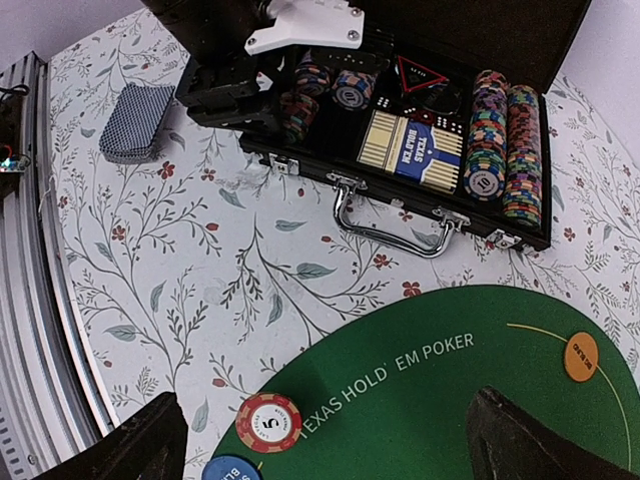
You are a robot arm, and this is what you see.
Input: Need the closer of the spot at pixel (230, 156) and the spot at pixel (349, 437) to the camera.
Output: the spot at pixel (349, 437)
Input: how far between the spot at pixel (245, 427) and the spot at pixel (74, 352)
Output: 0.199 m
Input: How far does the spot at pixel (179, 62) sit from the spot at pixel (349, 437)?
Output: 0.443 m
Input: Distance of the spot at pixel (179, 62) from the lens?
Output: 0.364 m
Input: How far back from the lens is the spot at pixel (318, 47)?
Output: 0.198 m
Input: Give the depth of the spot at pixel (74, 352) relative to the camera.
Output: 0.258 m
